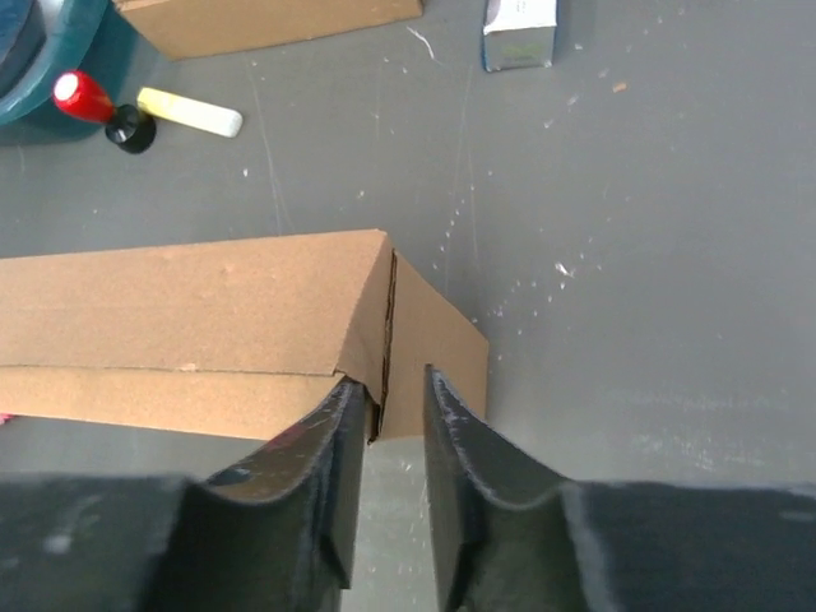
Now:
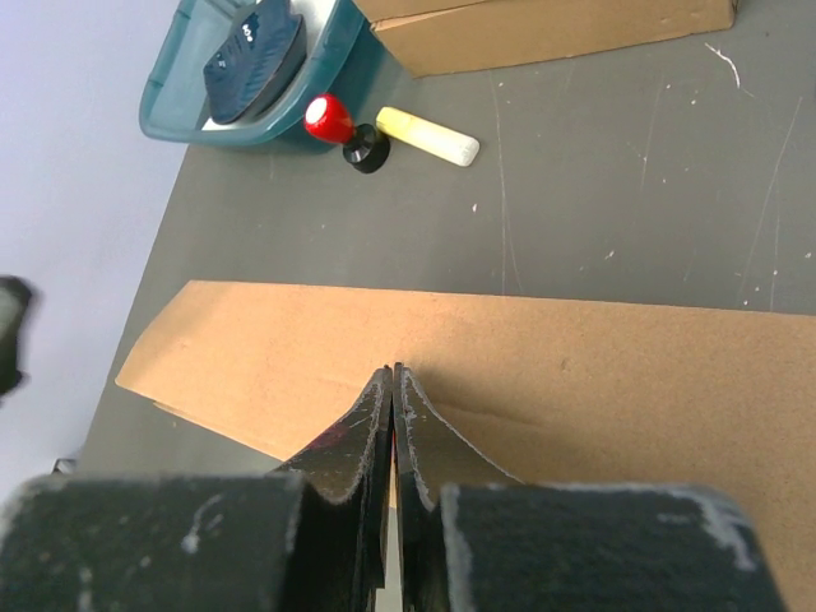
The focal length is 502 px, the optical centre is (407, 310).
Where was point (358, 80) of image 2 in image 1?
[112, 63]
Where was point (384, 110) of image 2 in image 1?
[144, 90]
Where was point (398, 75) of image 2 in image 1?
[155, 59]
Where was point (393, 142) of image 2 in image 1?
[158, 121]
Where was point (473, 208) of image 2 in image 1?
[244, 173]
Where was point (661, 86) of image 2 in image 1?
[381, 59]
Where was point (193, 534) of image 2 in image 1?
on the gripper
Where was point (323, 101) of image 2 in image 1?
[73, 77]
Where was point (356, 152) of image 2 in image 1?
[120, 131]
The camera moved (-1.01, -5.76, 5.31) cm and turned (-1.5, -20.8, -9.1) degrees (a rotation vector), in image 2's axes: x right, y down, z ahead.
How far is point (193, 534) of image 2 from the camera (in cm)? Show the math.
Same point in image 1: it moves with the camera, so can't triangulate
Depth by eye ≈ 3.1 cm
